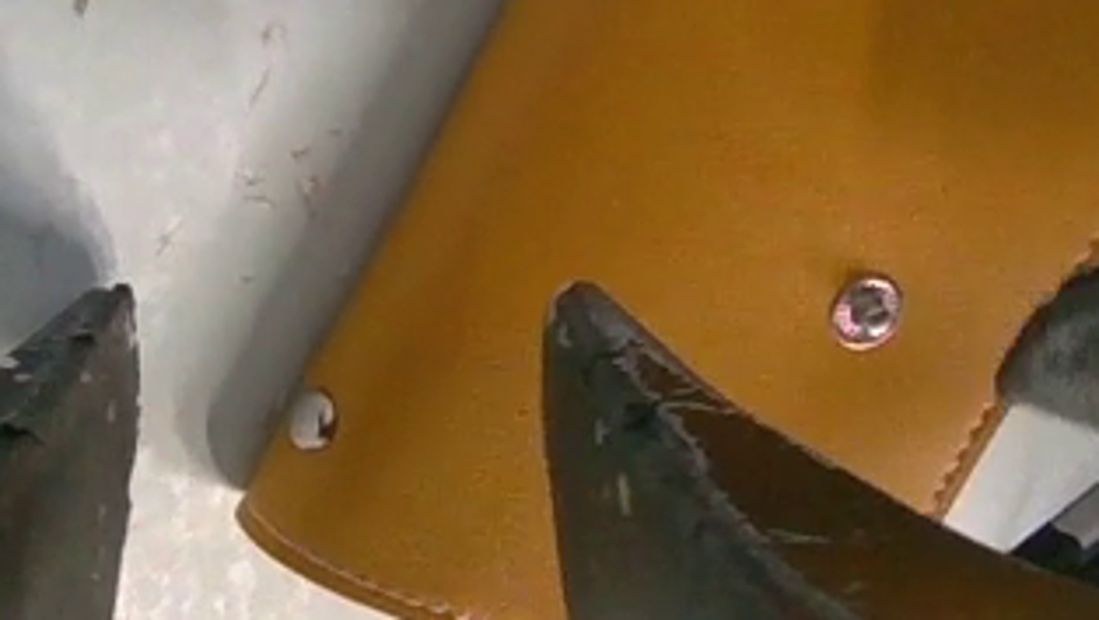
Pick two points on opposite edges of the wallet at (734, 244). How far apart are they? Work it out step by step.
Real span ≈ 7.2 cm
Opposite edges: (459, 94), (996, 388)
Span in the image = √((996 − 459)² + (388 − 94)²) = 612 px
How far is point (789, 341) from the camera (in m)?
0.168
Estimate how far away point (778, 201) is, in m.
0.164
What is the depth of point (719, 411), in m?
0.106
